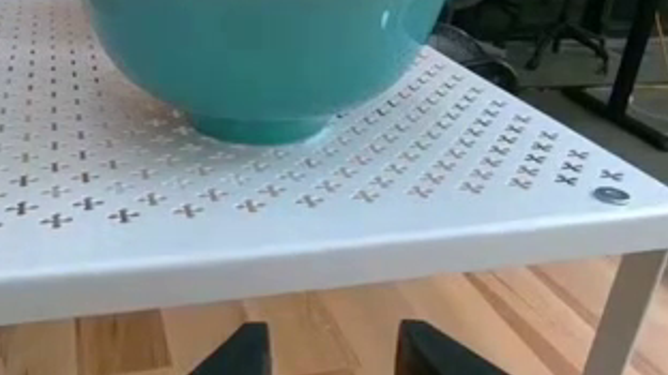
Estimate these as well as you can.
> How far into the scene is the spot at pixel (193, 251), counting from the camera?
The depth is 0.156 m.
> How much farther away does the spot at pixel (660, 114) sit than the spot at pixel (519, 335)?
Something like 3.047 m.
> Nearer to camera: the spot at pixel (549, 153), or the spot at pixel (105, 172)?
The spot at pixel (105, 172), it seems.
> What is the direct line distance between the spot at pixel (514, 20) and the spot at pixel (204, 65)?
About 3.702 m.
